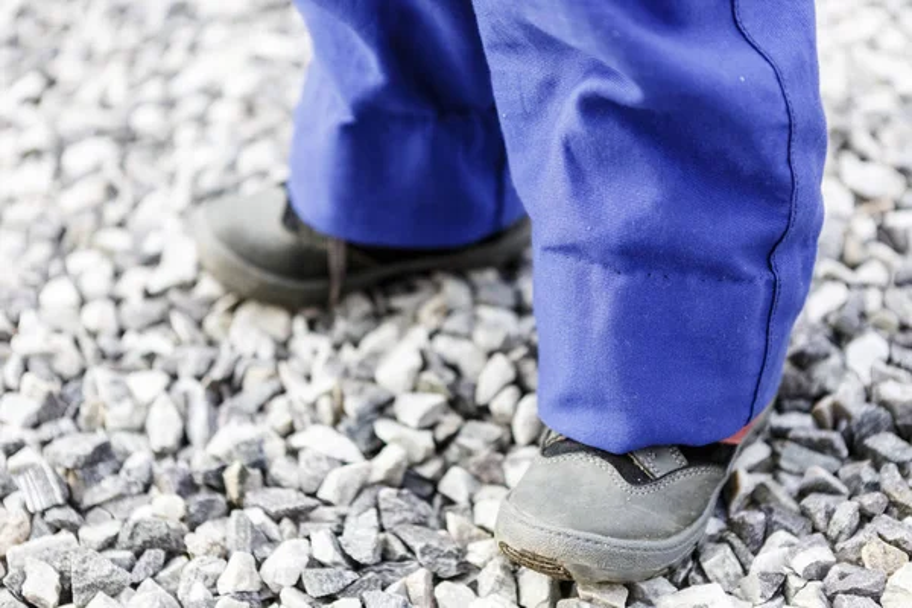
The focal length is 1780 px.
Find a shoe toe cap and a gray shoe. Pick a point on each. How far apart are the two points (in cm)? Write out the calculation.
Shoe toe cap: pixel (613, 497), depth: about 114.2 cm
Gray shoe: pixel (315, 257), depth: about 138.4 cm
Difference in the image plane: about 26.5 cm
Depth difference = 138.4 - 114.2 = 24.2 cm
Total distance = sqrt(difference in the image plane^2 + depth difference^2) = sqrt(26.5^2 + 24.2^2) = 35.9 cm
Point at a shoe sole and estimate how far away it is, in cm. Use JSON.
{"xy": [357, 280], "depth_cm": 140.0}
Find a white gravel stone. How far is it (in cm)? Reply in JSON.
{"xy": [327, 443], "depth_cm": 127.8}
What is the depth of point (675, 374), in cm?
112.3
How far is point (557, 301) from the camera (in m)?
1.126
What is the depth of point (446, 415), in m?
1.307
